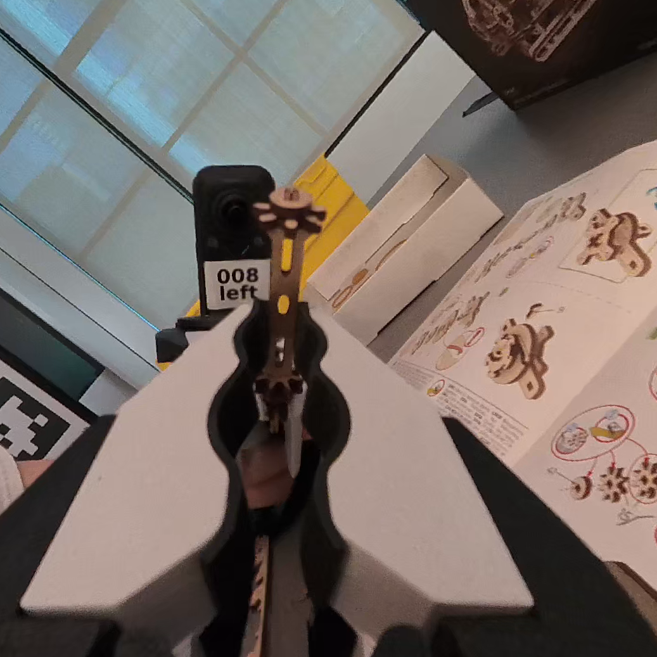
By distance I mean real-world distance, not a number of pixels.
Can you measure point (626, 32) to point (19, 70)? Tell me briefly.
The 3D distance between point (626, 32) and point (19, 70) comes to 3.18 m.
Can you measure point (540, 284) to point (114, 371)? Tell me briefly.
The 3D distance between point (540, 284) and point (114, 371) comes to 2.84 m.
Can you measure point (85, 33) to point (354, 178)? Tell me briefly.
The 3D distance between point (85, 33) and point (354, 178) comes to 1.62 m.
For this image, is point (114, 371) less than 2 m away from the camera?
no
Give me the range from the camera to point (626, 32). Use a full sentence.
From the viewpoint of this photo, point (626, 32) is 0.33 m away.
